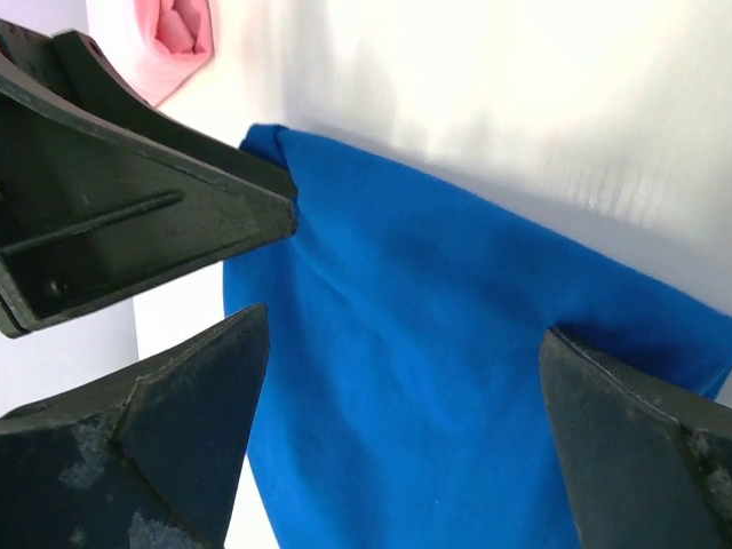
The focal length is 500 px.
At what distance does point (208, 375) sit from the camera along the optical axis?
0.360 feet

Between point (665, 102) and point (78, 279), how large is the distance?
6.94 inches

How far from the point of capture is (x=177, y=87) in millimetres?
402

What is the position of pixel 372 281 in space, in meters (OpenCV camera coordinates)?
(0.003, 0.003, 0.202)

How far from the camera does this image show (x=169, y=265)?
165 mm

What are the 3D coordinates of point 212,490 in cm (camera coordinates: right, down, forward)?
(-3.4, 4.8, 11.2)

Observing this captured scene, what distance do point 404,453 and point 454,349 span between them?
0.055 metres

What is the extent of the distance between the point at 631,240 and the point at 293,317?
6.69 inches

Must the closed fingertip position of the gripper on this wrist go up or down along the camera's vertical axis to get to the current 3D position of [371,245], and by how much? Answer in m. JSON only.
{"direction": "up", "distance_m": 0.029}

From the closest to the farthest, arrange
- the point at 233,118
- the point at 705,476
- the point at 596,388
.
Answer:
1. the point at 705,476
2. the point at 596,388
3. the point at 233,118

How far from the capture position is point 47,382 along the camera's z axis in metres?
0.752

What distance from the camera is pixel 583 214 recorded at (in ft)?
0.470

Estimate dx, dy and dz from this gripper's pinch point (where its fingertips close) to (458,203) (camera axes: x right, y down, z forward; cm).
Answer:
(2.3, -4.3, 2.3)

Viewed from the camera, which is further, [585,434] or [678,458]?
[585,434]

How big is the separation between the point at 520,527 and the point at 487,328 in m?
0.063

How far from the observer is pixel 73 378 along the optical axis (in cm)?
77.4

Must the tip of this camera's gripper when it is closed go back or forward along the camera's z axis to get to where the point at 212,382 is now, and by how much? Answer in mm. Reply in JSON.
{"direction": "back", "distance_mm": 38}

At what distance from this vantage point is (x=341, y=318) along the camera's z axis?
22.8cm

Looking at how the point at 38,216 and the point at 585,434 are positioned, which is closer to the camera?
the point at 585,434

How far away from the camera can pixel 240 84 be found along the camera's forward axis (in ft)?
1.027

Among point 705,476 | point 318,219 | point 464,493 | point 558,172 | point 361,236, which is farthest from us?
point 318,219

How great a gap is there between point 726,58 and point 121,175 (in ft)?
0.545

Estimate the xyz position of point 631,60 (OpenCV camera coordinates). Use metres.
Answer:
(0.071, -0.057, 0.125)

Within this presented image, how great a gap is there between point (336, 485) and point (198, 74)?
0.296 m

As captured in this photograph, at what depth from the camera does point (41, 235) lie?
15.1 centimetres

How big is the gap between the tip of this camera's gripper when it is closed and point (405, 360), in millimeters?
48
